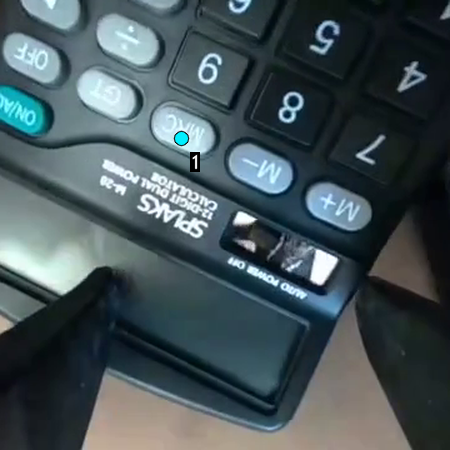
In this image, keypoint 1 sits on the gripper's left.
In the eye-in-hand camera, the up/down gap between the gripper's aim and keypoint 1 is 4.1 cm up.
